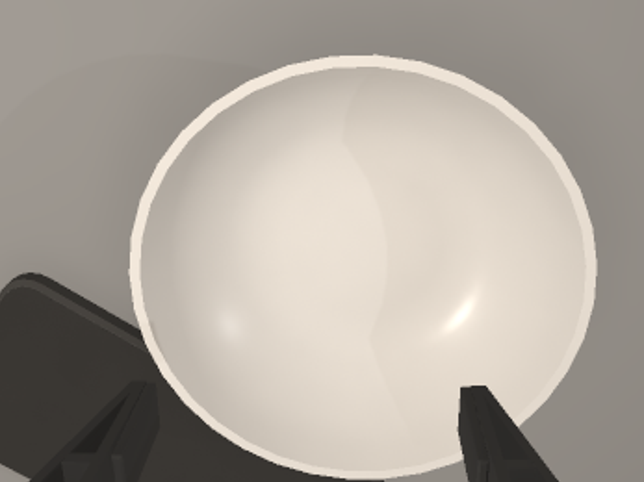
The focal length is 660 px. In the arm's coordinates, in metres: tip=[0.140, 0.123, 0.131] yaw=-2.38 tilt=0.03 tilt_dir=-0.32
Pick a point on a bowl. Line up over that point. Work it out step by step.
Bowl: at (360, 264)
Going straight down, the gripper lands at: (327, 260)
Gap right in the picture ≈ 0.011 m
Gap up in the picture ≈ -0.001 m
Picture right, in the arm's axes = (cos(yaw), sin(yaw)) = (cos(-2.38), sin(-2.38)) = (-0.724, -0.690)
Picture up, in the arm's axes = (-sin(yaw), cos(yaw)) = (0.690, -0.724)
Move = gap right × picture right + gap up × picture up = 0.011 × (-0.724, -0.690) + (-0.001) × (0.690, -0.724) = (-0.009, -0.007) m
New position = tip + move = (0.140, 0.123) + (-0.009, -0.007) = (0.131, 0.116) m
Distance to move = √((-0.009)² + (-0.007)²) = 0.011 m
Lined up before moving (within 0.02 m)? 0.011 < 0.02, so yes
